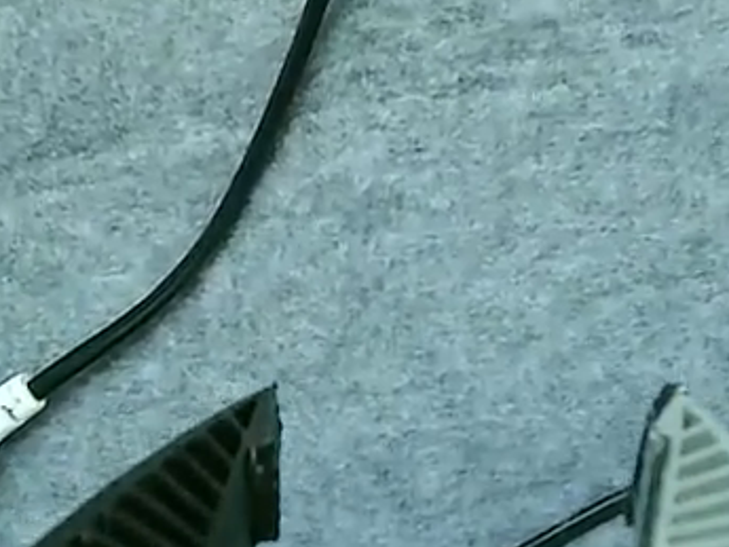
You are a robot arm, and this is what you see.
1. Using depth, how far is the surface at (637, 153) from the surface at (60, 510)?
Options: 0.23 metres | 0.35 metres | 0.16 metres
0.16 metres
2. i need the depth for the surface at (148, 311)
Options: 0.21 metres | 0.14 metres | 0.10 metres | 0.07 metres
0.21 metres
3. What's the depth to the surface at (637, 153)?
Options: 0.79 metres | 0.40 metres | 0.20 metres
0.20 metres
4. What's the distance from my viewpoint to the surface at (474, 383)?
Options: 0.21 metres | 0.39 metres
0.21 metres
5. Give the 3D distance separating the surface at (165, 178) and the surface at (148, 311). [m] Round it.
0.03 metres
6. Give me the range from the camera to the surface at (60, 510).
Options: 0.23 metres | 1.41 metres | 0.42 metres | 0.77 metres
0.23 metres
